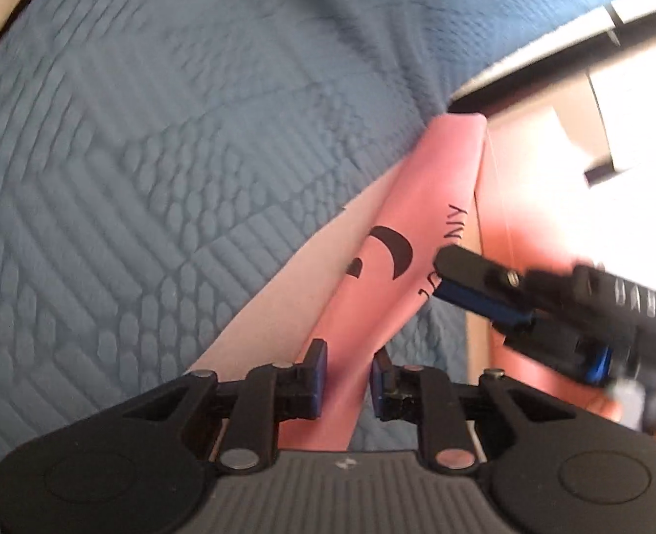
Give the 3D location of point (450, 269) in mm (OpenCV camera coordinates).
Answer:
(59, 1, 172)

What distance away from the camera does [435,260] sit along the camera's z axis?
17.6 centimetres

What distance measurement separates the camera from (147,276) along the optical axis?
0.134m

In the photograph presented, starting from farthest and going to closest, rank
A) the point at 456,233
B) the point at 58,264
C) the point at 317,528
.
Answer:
1. the point at 456,233
2. the point at 58,264
3. the point at 317,528

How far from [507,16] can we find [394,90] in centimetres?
12.9

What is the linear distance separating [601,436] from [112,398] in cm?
14.8

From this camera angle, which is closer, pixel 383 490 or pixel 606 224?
pixel 383 490

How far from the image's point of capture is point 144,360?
0.126 metres

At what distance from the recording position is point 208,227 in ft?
0.519

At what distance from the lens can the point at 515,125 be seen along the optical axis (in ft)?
1.212

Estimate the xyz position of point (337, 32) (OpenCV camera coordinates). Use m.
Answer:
(0.004, -0.185, 0.251)

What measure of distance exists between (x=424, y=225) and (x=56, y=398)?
205 mm

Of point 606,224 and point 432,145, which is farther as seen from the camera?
point 606,224

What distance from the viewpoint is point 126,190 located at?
132mm

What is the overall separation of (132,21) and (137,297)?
0.139m

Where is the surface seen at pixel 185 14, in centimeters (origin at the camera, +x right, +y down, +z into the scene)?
(-8.3, -14.2, 16.2)

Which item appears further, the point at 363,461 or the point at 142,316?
the point at 142,316

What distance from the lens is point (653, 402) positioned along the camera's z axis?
119 millimetres

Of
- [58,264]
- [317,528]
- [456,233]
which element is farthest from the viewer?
[456,233]

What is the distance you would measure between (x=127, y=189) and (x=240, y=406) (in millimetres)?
103

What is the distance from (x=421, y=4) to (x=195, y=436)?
0.324 meters

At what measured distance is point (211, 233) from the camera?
159 mm

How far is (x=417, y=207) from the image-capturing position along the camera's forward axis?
227 mm
